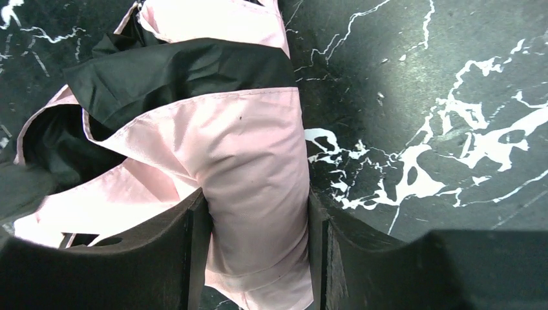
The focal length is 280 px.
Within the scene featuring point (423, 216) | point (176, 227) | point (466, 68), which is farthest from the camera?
point (423, 216)

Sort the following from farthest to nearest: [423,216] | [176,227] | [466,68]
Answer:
[423,216] → [466,68] → [176,227]

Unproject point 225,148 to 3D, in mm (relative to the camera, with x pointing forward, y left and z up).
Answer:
(102, 18, 3)

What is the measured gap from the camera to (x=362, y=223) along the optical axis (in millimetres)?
90

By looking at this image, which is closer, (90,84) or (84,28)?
(90,84)

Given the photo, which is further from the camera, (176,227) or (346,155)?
(346,155)

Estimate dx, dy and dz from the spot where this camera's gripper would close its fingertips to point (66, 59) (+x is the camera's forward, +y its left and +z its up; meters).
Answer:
(0.021, 0.120, 0.078)

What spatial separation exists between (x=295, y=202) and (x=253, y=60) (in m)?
0.059

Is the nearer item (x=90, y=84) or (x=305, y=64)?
(x=90, y=84)

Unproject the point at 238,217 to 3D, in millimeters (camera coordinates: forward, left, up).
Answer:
(114, 14, -24)

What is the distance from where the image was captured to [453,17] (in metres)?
0.111

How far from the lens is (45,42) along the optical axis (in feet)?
0.559

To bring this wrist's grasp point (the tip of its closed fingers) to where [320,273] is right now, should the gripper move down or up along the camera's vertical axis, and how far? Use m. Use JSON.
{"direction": "down", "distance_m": 0.029}

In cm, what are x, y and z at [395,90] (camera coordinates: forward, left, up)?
(12.6, -5.5, 3.1)

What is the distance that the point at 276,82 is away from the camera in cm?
10.2

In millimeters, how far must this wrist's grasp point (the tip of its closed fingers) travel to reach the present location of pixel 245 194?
39

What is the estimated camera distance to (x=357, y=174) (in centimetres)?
14.5

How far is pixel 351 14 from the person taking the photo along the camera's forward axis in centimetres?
12.0

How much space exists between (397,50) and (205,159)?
9.3cm

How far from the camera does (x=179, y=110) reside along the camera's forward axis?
9.6 cm

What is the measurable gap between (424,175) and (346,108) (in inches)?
1.97

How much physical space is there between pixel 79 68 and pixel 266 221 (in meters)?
0.087

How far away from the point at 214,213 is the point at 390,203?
90mm

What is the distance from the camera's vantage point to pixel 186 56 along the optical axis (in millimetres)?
91

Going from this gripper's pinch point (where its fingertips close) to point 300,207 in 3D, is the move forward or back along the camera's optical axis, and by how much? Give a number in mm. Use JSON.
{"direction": "back", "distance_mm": 27}

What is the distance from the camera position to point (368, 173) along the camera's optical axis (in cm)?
14.3

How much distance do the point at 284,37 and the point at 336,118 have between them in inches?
1.96
